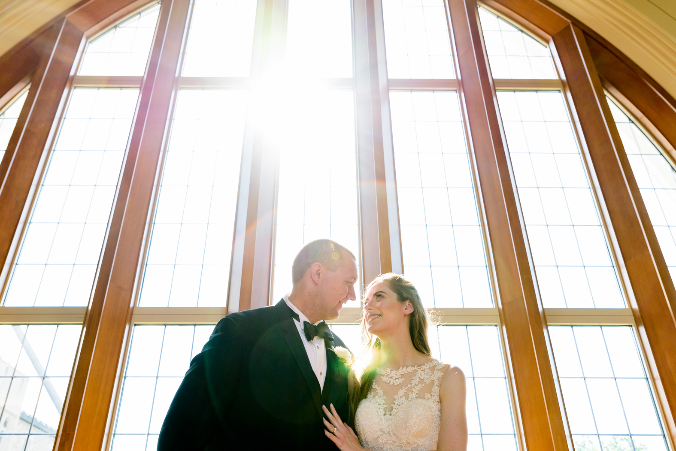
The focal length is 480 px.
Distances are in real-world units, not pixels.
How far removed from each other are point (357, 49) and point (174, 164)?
2.38 m

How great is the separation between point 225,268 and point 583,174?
3675 mm

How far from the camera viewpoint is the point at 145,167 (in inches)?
180

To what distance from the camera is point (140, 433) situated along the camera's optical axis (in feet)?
12.0

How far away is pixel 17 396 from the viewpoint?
12.4 feet

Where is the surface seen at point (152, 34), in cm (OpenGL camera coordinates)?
(-223, 229, -575)

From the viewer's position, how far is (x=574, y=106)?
16.9 ft

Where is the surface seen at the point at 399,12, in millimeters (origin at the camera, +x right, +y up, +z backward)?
(741, 2577, -5877)

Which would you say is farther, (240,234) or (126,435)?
(240,234)

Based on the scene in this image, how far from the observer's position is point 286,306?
1985 mm

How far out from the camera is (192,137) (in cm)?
504

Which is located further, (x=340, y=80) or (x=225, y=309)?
(x=340, y=80)

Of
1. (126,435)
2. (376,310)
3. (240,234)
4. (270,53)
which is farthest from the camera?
(270,53)

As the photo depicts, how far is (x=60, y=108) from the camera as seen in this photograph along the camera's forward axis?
508 cm

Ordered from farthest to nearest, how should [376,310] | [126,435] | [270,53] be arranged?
[270,53] > [126,435] > [376,310]

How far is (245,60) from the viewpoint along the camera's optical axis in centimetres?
557

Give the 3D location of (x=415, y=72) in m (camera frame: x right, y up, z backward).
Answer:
(0.88, 1.74, -5.52)

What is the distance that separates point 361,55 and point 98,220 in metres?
3.23

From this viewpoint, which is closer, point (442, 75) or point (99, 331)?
point (99, 331)

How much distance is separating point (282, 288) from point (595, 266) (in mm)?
2882

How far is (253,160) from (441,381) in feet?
10.1

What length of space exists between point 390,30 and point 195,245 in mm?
3410

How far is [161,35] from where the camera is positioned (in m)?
5.29
